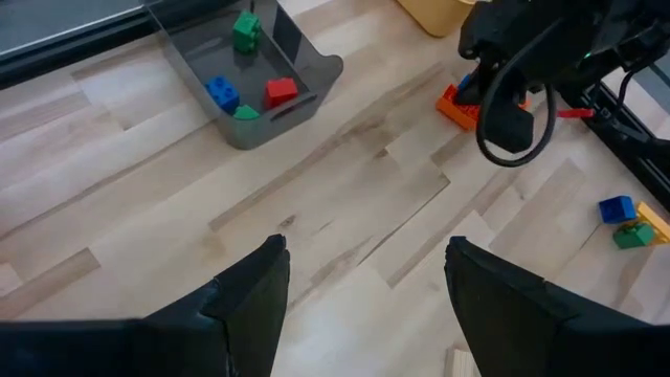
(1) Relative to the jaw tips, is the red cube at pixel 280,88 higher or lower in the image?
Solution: Higher.
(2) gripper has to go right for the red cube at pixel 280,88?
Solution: No.
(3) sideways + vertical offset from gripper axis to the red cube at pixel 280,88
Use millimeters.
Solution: 76 to the left and 35 up
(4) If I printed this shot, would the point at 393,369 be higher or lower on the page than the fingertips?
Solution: Lower.
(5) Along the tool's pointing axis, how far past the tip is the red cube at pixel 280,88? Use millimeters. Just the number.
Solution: 297
